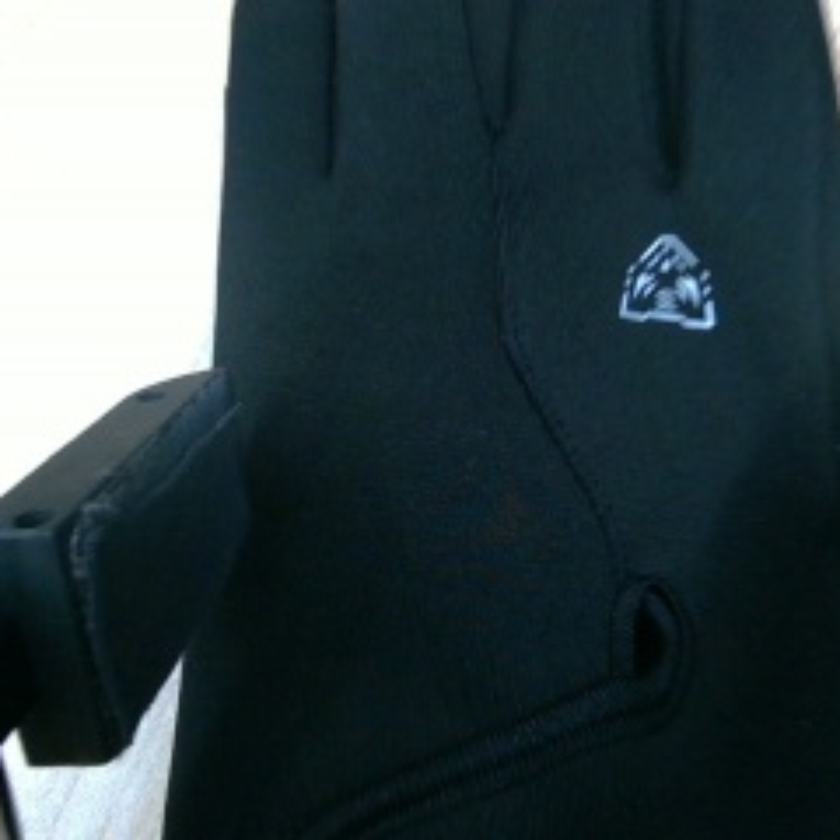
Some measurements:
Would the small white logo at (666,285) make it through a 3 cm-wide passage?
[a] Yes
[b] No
[a]
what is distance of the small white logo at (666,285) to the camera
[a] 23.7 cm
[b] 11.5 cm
[b]
